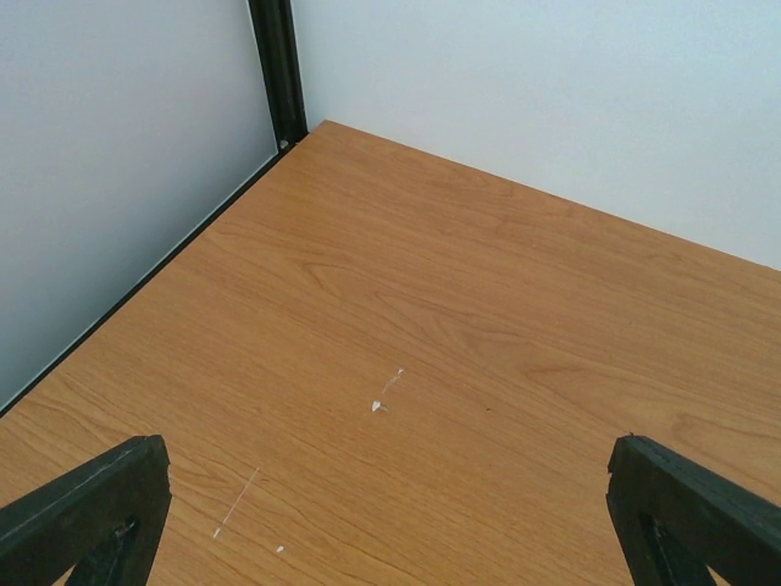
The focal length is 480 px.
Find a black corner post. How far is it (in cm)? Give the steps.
Position in the image: (275, 17)
Opposite edges: (264, 77), (298, 70)
Apparent size = sqrt((298 - 264)^2 + (77 - 70)^2) = 35 px
Real size ≈ 3.7 cm
Distance from the camera = focal length * real size / apparent size = 480 * 3.7 / 35 = 50.7 cm
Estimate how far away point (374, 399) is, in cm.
33.9
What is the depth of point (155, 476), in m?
0.090
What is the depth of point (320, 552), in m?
0.278
